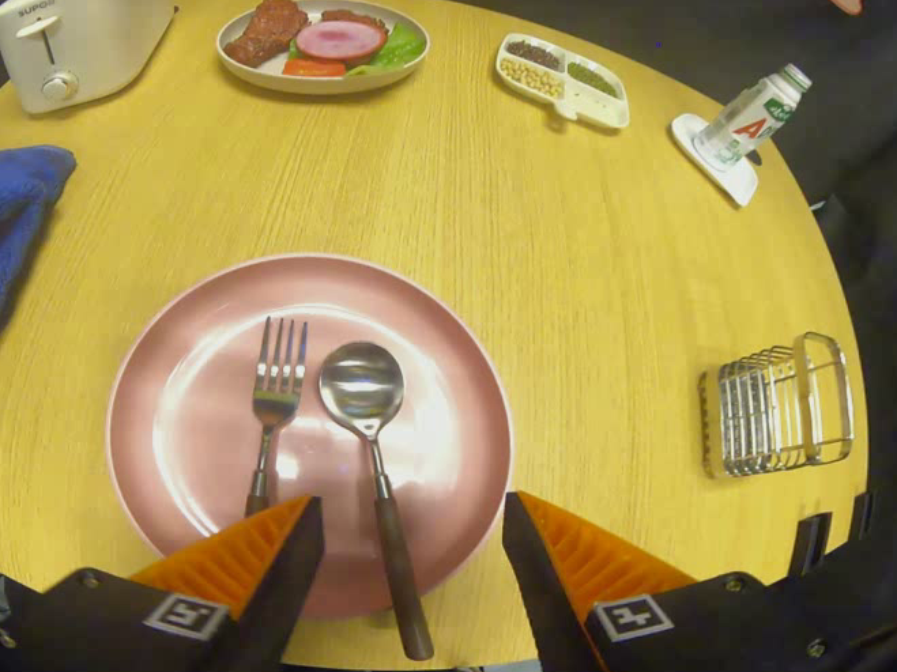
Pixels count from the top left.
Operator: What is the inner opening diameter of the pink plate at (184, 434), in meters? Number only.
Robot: 0.190
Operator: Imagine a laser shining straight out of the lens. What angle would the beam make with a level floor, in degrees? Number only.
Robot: 65
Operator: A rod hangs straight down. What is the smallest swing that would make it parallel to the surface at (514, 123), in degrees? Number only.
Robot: 90
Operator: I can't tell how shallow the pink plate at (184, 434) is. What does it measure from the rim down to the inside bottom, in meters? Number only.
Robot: 0.024
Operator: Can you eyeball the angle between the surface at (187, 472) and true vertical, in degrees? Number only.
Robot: 83
